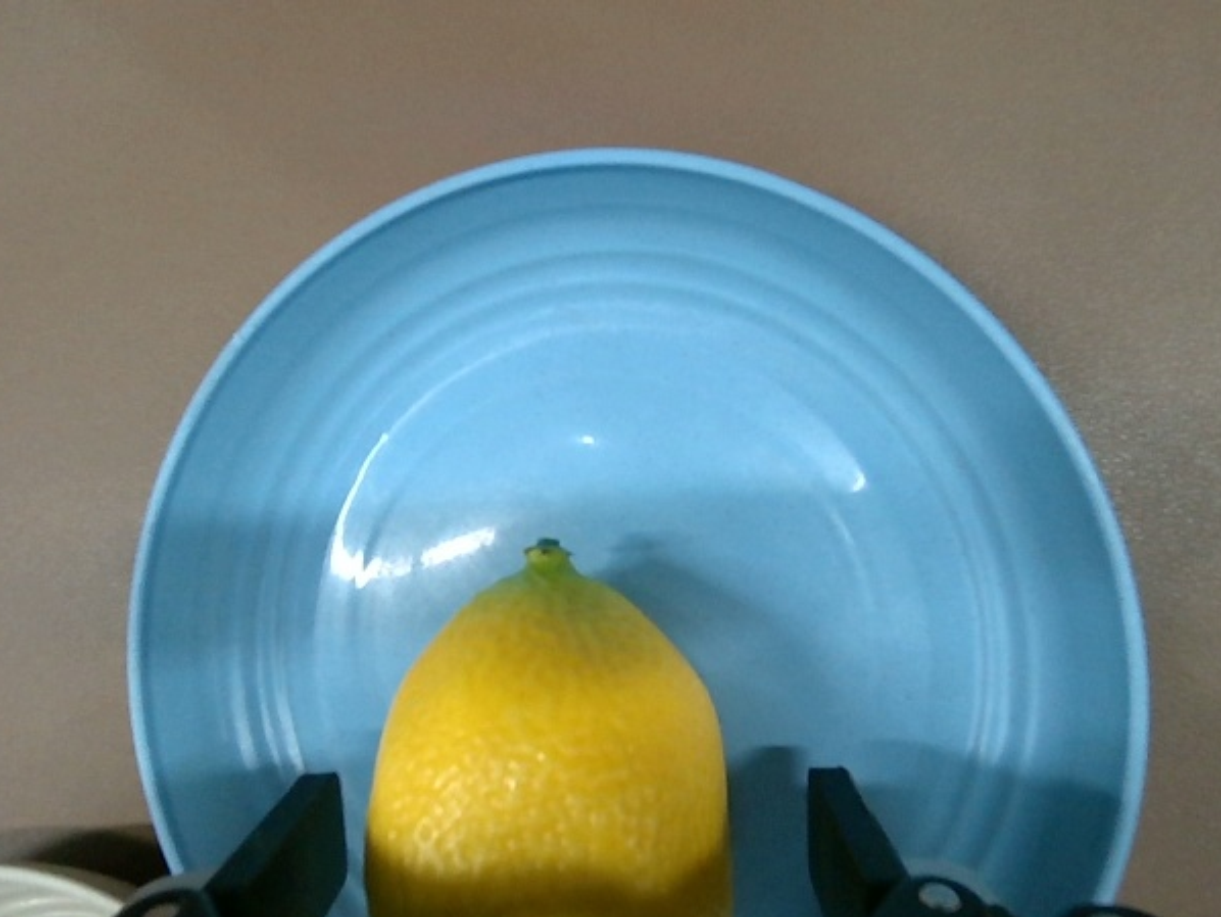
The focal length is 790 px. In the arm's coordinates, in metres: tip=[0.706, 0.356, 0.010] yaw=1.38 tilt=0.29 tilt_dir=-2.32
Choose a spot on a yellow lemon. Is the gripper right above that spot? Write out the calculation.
Yellow lemon: pixel (552, 777)
Going straight down, the gripper lands at: (577, 781)
Error right in the picture ≈ 0.012 m (as if seen from straight overhead; perspective puts the point's pixel left of the landing spot)
Error up in the picture ≈ 0.018 m
Picture right, in the arm's axes = (cos(yaw), sin(yaw)) = (cos(1.38), sin(1.38)) = (0.190, 0.982)
Picture up, in the arm's axes = (-sin(yaw), cos(yaw)) = (-0.982, 0.190)
Move = error right * picture right + error up * picture up = 0.012 * (0.190, 0.982) + 0.018 * (-0.982, 0.190) = (-0.015, 0.015) m
Goal = tip + move = (0.706, 0.356) + (-0.015, 0.015) = (0.691, 0.371) m
Distance to move = sqrt((-0.015)^2 + 0.015^2) = 0.021 m
Lined up (within 0.02 m)? 0.021 >= 0.02, so no
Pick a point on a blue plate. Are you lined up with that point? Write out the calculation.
Blue plate: pixel (893, 511)
Going straight down, the gripper lands at: (577, 781)
Error right in the picture ≈ 0.064 m
Error up in the picture ≈ 0.054 m
Picture right, in the arm's axes = (cos(yaw), sin(yaw)) = (cos(1.38), sin(1.38)) = (0.190, 0.982)
Picture up, in the arm's axes = (-sin(yaw), cos(yaw)) = (-0.982, 0.190)
Move = error right * picture right + error up * picture up = 0.064 * (0.190, 0.982) + 0.054 * (-0.982, 0.190) = (-0.041, 0.073) m
Goal = tip + move = (0.706, 0.356) + (-0.041, 0.073) = (0.665, 0.429) m
Distance to move = sqrt((-0.041)^2 + 0.073^2) = 0.084 m
Lined up (within 0.02 m)? 0.084 >= 0.02, so no
